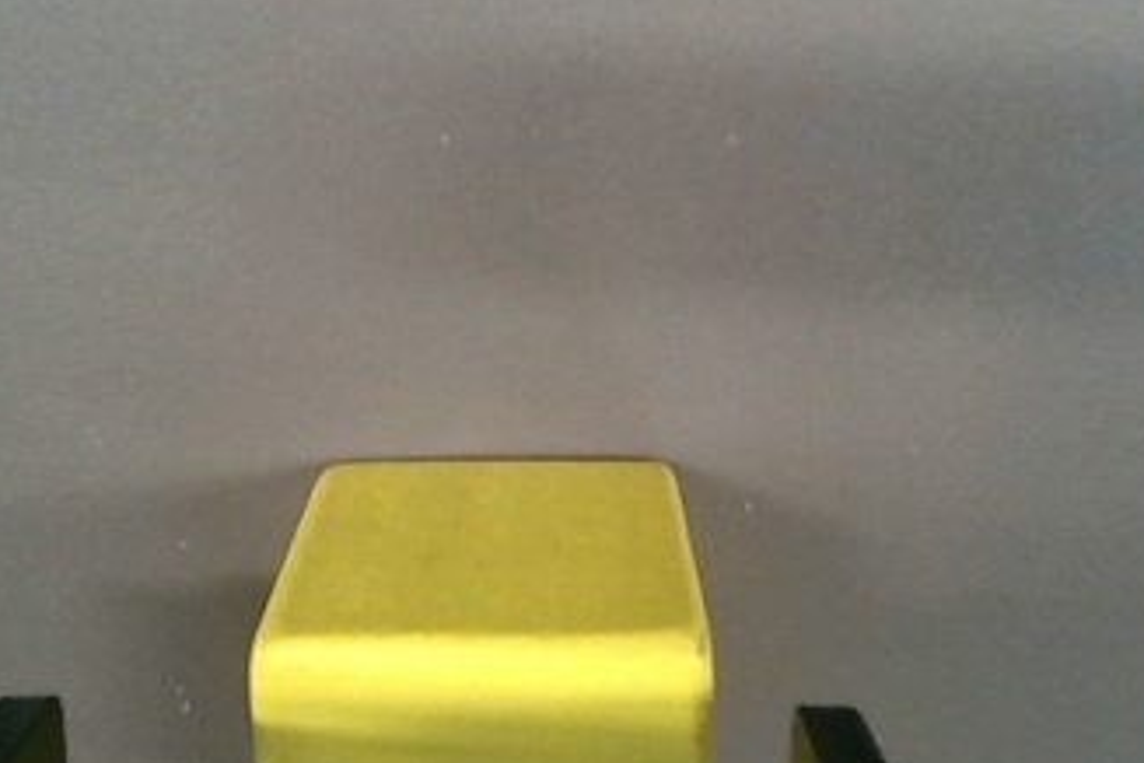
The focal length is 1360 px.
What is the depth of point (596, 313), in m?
0.185
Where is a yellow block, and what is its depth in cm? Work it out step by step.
Location: (477, 663)
Edge pixels: (257, 738), (708, 738)
Apparent size = 708 - 257 = 451 px
True size ≈ 4.8 cm
Distance = focal length * true size / apparent size = 1360 * 4.8 / 451 = 14.5 cm
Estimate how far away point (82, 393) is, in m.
0.188
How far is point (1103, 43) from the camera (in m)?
0.175
